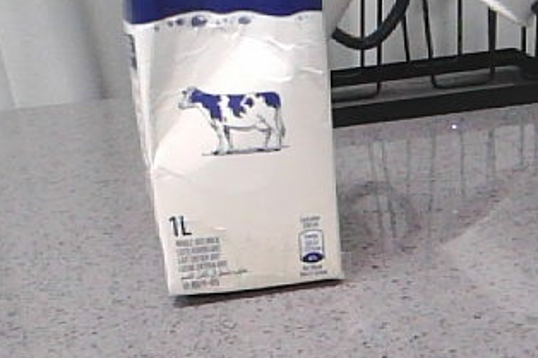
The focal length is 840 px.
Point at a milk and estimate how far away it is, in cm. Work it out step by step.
Location: (223, 26)
Edge pixels: (138, 111), (329, 92)
Size in pixels = sqrt((329 - 138)^2 + (111 - 92)^2) = 192 px
Physical size: about 7.2 cm
Distance = focal length * physical size / size in pixels = 840 * 7.2 / 192 = 31.5 cm
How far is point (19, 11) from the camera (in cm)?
71.5
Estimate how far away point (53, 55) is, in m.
0.733
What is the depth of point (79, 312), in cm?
35.9
